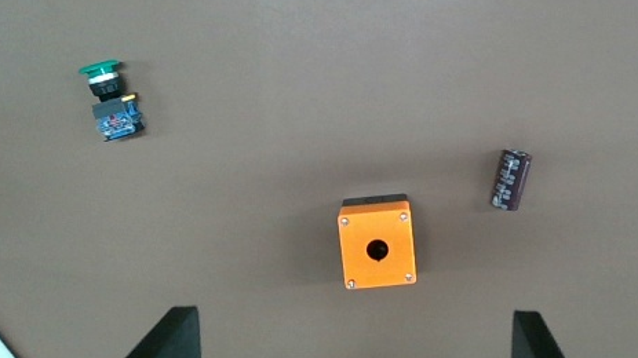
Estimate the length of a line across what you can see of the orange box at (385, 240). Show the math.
Real size ≈ 7.1 cm
Endpoints: (341, 245), (412, 238)
Size in pixels = √((412 − 341)² + (245 − 238)²) = 71 px
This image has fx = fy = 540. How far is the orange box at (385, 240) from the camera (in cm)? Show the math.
Distance = focal length × real size / size in pixels = 540 × 7.1 / 71 = 54.0 cm
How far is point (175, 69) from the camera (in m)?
0.56
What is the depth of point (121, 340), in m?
0.61
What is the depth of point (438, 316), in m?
0.61
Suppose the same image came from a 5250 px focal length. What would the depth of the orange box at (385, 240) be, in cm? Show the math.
Distance = focal length × real size / size in pixels = 5250 × 7.1 / 71 = 525.0 cm
